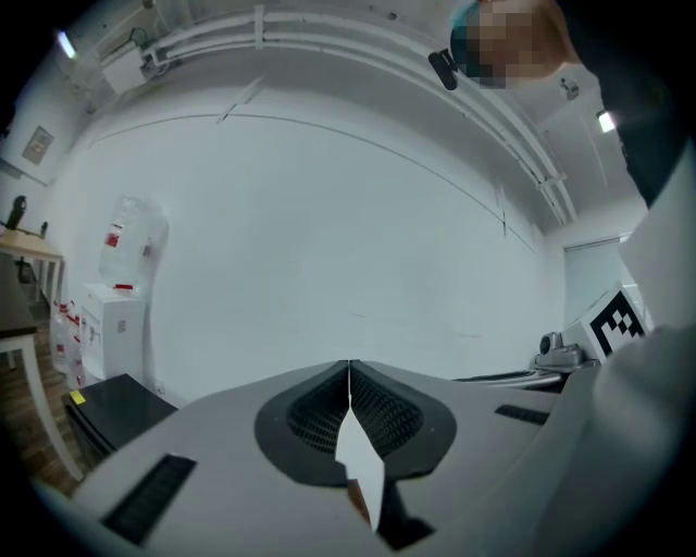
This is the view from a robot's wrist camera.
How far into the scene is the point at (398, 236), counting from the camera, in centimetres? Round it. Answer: about 86 cm
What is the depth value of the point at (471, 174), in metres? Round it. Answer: about 1.08 m
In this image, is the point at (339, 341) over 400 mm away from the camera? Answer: yes
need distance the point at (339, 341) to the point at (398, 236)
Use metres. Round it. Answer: about 0.62 m
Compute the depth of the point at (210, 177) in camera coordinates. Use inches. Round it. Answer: about 26 in
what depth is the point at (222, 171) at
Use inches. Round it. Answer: about 26 in
